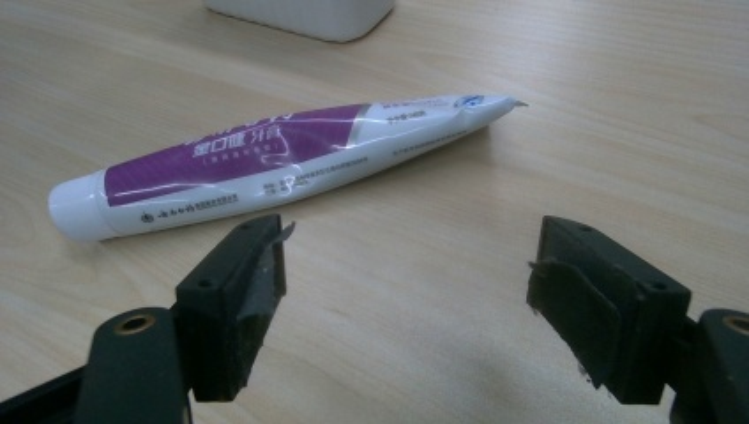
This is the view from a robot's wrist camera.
the purple-and-white toothpaste tube estimated length ... 7 inches
